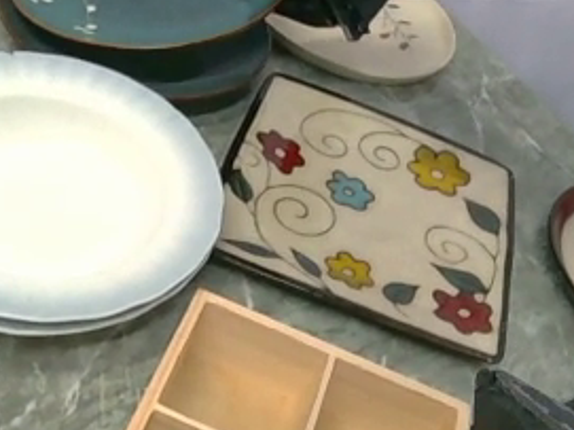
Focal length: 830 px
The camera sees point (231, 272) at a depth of 52.8 cm.
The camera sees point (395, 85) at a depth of 74.1 cm.
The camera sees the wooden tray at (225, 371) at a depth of 46.3 cm.
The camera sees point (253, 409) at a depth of 45.6 cm.
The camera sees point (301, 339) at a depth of 43.8 cm.
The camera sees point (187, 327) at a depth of 42.0 cm.
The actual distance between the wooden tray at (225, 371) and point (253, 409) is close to 2.7 cm.
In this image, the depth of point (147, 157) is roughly 51.9 cm.
